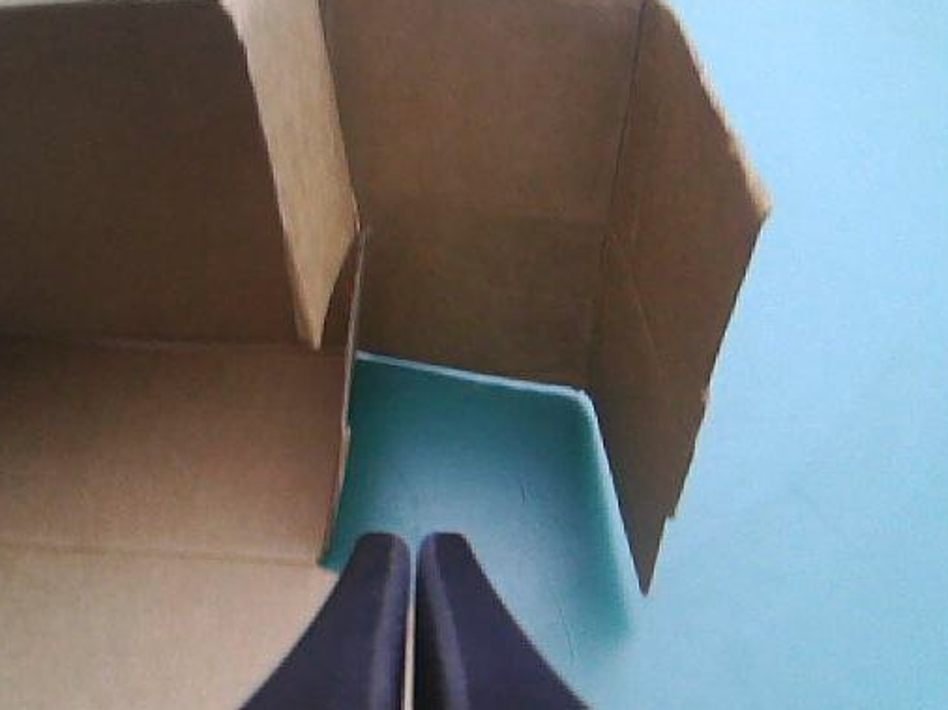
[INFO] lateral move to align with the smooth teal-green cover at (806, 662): right: 0.147m
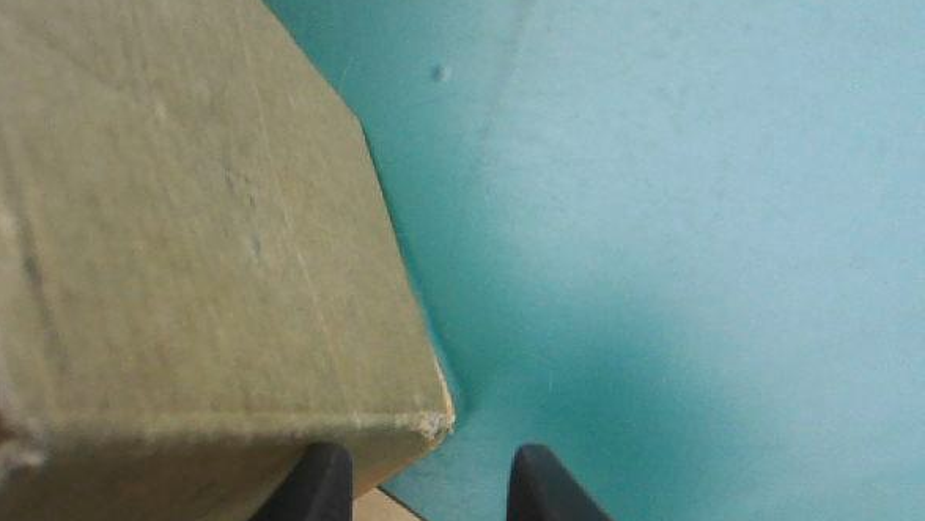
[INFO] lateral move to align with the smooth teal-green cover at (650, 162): right: 0.067m
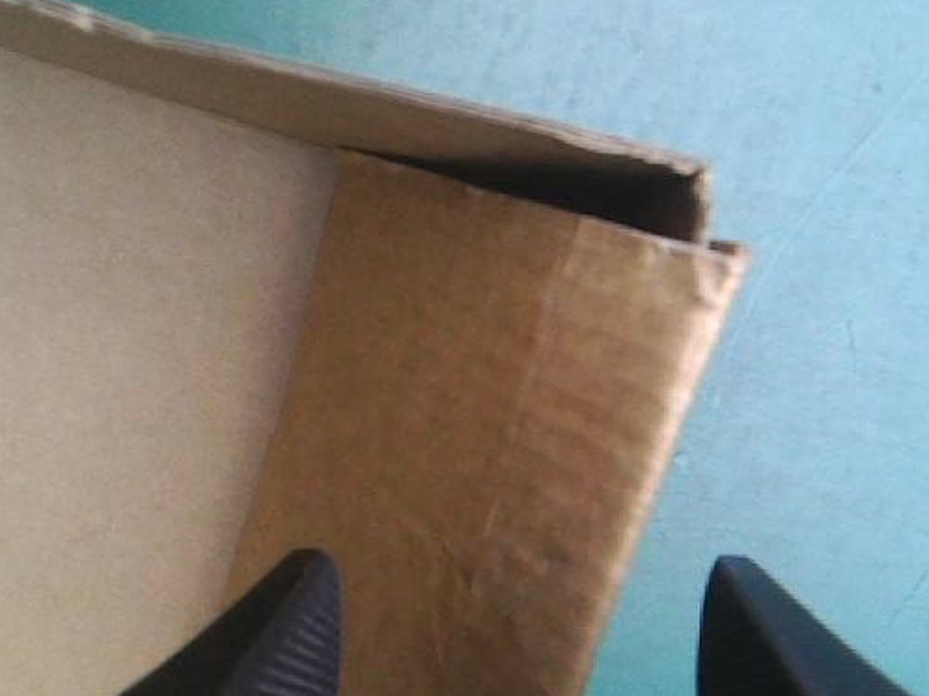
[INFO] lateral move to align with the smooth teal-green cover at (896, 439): right: 0.088m
